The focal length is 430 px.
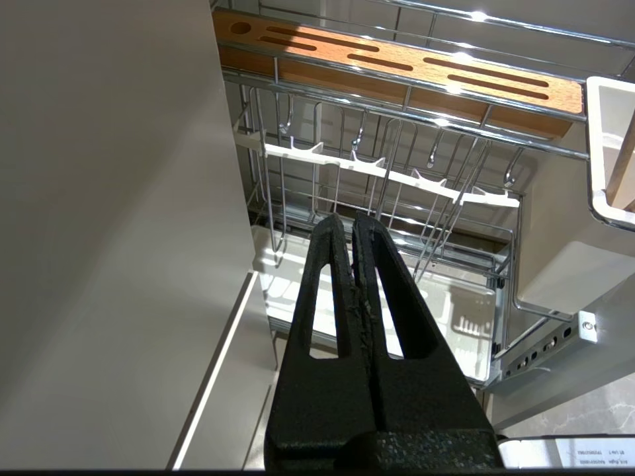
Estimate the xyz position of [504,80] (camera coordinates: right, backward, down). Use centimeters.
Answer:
(17.1, -39.8, -14.5)

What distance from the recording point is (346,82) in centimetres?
42.2

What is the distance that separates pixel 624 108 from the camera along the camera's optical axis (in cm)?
38.9

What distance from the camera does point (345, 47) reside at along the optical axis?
424 mm

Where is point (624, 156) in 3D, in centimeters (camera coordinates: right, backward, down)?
(20.7, -29.2, -5.5)

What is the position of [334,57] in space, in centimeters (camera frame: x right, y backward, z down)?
(1.5, -41.6, -17.4)

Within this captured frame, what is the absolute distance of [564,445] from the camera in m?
0.536

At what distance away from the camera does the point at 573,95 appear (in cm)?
38.8

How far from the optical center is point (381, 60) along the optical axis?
41.4 centimetres

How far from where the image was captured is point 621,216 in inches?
12.26

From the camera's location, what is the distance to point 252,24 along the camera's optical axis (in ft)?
1.459

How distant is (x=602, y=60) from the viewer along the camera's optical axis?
529 mm

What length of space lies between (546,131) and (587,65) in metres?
0.224
